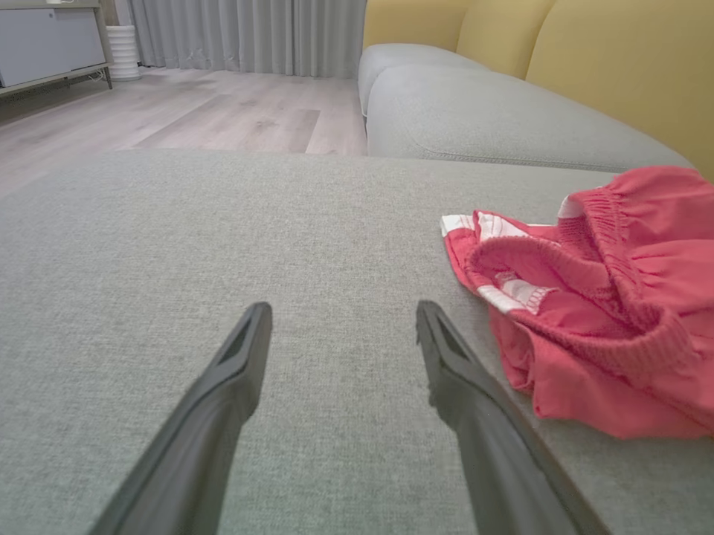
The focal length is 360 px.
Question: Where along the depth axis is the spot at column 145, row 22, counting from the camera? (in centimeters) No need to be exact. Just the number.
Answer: 312

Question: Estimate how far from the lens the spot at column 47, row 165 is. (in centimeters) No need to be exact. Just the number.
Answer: 129

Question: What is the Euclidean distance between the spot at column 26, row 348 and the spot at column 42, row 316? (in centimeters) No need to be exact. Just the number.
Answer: 2

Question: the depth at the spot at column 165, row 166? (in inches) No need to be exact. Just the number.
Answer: 14

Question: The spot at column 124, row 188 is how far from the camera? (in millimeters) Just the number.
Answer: 312

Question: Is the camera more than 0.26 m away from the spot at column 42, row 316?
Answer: No

